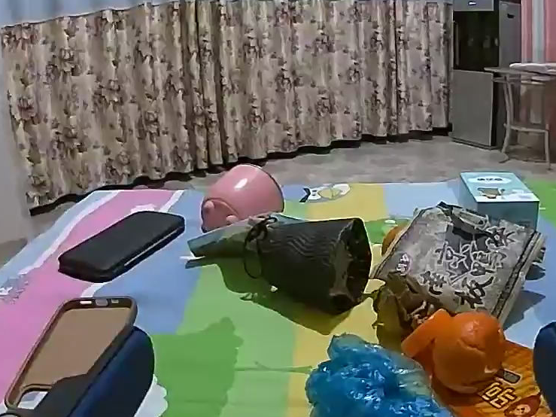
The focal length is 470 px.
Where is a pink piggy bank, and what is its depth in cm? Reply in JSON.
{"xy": [240, 196], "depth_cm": 47.7}
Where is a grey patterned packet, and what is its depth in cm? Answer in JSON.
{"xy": [462, 267], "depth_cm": 36.7}
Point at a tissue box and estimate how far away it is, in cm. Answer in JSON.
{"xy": [499, 196], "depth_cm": 47.8}
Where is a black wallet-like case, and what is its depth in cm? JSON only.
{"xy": [123, 245], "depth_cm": 46.3}
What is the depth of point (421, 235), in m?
0.402
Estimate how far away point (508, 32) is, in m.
2.755
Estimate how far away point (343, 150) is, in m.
2.981
